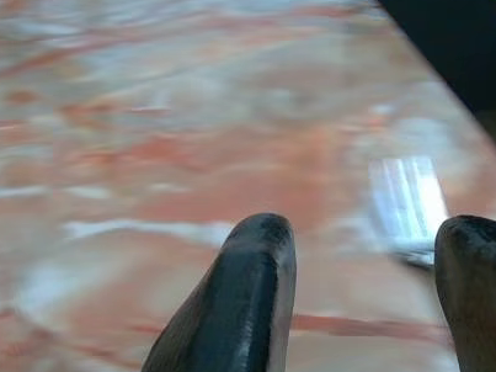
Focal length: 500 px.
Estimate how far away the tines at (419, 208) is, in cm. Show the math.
True size ≈ 2.9 cm
Endpoints: (378, 219), (443, 203)
Size in the image = √((443 − 378)² + (219 − 203)²) = 67 px
Depth = focal length × true size ÷ size in the image = 500 × 2.9 ÷ 67 = 21.6 cm
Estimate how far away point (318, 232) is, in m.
0.194
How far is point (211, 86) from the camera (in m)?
0.321
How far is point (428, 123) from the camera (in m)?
0.263
